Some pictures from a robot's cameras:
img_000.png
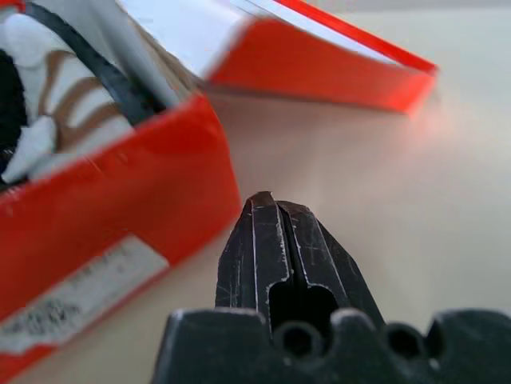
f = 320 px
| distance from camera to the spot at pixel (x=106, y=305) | 10.1 cm |
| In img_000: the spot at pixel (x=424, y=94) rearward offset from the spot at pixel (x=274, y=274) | 11.4 cm |
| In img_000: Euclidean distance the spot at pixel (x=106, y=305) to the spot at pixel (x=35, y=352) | 2.4 cm |
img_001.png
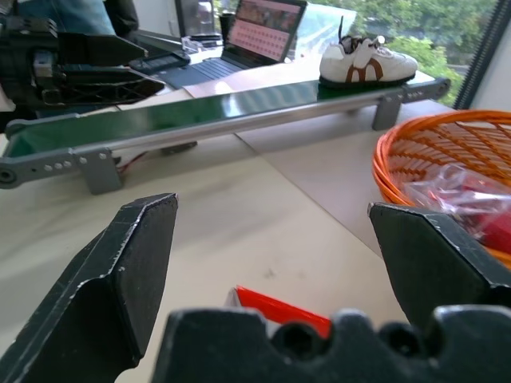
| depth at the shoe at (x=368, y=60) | 46.2 cm |
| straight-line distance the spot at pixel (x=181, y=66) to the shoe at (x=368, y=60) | 68.3 cm |
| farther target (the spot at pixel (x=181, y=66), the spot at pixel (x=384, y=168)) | the spot at pixel (x=181, y=66) |
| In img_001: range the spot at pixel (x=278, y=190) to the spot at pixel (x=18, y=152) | 29.7 cm |
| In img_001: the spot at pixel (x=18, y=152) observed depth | 33.7 cm |
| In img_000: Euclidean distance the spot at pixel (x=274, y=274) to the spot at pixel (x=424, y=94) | 16.2 cm |
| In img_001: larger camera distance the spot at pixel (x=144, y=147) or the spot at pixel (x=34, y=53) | the spot at pixel (x=144, y=147) |
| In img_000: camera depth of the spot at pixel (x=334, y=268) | 6.5 cm |
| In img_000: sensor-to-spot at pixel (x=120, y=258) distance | 9.3 cm |
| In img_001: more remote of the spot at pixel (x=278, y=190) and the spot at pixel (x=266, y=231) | the spot at pixel (x=278, y=190) |
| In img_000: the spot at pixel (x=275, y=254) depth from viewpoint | 6.5 cm |
